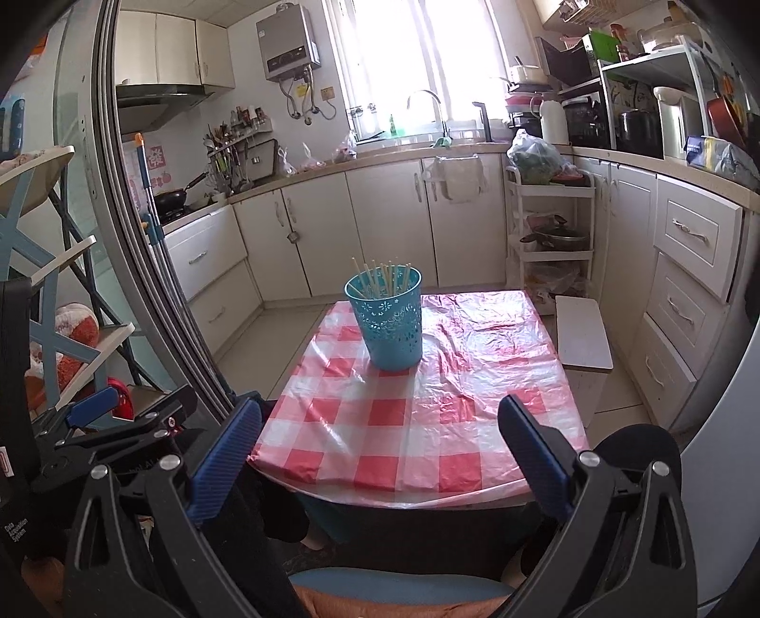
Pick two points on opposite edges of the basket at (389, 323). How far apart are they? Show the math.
True size ≈ 10.4 cm
Edge pixels: (359, 325), (421, 317)
Size in the image = √((421 - 359)² + (325 - 317)²) = 63 px
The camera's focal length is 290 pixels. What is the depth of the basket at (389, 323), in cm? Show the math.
Depth = focal length · true size / size in the image = 290 · 10.4 / 63 = 47.9 cm
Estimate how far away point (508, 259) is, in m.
1.329
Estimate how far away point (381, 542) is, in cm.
59.7
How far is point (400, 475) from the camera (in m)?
0.342
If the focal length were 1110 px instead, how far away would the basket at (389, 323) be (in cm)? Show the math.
Depth = focal length · true size / size in the image = 1110 · 10.4 / 63 = 183.2 cm
